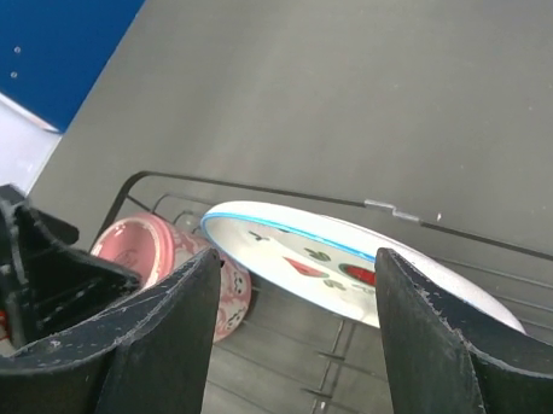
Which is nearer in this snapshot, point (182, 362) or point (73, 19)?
point (182, 362)

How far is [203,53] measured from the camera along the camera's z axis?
662mm

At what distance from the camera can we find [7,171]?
0.78 metres

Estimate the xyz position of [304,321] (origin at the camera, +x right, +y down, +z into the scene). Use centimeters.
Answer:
(2.6, 10.3, 42.6)

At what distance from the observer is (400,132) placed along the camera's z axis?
461 mm

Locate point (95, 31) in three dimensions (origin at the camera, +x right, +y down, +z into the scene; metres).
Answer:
(-0.280, -0.273, 0.745)

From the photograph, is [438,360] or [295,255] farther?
[295,255]

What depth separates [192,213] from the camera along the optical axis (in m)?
0.54

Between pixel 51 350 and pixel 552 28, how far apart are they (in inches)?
19.72

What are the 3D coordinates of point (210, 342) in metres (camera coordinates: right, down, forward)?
(-0.018, 0.038, 0.136)

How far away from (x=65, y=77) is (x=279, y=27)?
0.34 m

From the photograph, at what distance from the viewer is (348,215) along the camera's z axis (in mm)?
450

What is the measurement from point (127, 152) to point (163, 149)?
0.210ft

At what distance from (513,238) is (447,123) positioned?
0.13m

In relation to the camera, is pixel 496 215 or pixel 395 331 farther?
pixel 496 215

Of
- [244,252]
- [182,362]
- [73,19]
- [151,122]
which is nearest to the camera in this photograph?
[182,362]

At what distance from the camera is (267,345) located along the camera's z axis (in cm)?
43.4

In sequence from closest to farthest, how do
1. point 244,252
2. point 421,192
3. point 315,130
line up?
point 244,252
point 421,192
point 315,130

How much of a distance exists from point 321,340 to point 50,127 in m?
0.57

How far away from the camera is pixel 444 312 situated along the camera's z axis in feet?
0.30

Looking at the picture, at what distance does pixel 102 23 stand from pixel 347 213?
1.767ft

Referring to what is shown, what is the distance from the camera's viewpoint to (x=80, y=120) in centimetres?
73.3

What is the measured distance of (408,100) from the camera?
1.546 feet
